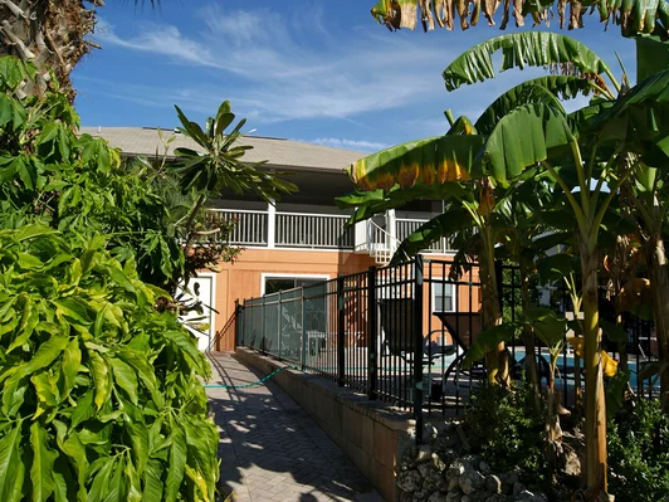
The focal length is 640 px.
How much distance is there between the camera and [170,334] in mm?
2617

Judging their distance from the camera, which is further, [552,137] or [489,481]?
[489,481]

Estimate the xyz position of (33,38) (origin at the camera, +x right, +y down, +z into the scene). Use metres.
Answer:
(-2.60, -1.84, 5.53)

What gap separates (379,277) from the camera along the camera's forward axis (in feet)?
24.9

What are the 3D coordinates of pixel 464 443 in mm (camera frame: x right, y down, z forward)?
(1148, 1697, 5683)

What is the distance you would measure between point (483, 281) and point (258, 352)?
10661 millimetres

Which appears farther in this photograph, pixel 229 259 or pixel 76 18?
pixel 229 259

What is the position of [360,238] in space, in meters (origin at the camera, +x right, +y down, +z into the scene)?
(0.88, -0.43, 21.96)

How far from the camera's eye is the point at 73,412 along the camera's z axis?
6.77 ft

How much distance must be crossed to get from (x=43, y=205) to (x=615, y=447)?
4.82 m

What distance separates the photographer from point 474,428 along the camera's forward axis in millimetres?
5586

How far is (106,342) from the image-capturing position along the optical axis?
7.71 feet

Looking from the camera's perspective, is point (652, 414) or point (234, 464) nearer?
point (652, 414)

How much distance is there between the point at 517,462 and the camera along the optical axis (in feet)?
17.2

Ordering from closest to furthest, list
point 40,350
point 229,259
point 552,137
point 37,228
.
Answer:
point 40,350 < point 37,228 < point 552,137 < point 229,259

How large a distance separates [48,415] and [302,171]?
775 inches

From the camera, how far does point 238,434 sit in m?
8.20

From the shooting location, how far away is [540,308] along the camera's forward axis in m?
5.19

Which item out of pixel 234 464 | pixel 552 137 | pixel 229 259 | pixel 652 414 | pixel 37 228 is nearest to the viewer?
pixel 37 228

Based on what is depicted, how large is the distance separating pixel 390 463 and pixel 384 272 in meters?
2.07

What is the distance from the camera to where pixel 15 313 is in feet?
7.11

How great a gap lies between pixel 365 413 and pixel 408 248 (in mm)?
2089

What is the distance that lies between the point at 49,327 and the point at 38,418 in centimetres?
30
